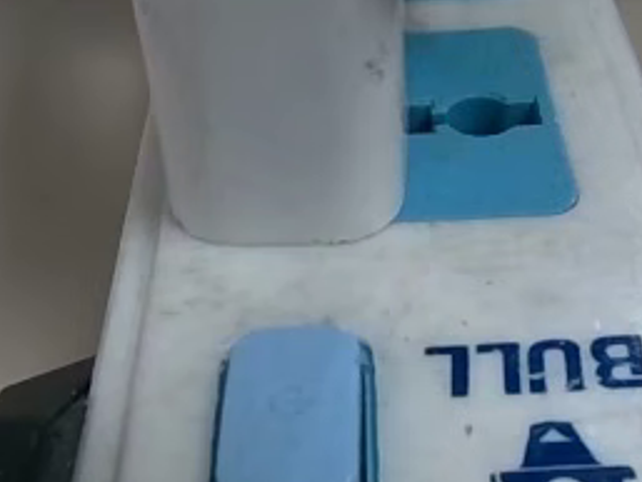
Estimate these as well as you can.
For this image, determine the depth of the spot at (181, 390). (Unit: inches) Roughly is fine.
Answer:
about 3 inches
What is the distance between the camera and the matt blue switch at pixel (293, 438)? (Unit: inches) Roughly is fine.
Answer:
about 3 inches
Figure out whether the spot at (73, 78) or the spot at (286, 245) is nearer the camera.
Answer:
the spot at (286, 245)
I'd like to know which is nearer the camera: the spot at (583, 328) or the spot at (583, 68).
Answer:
the spot at (583, 328)
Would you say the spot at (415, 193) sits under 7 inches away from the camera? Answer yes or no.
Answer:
yes
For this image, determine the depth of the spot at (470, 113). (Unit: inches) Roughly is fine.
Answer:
about 4 inches
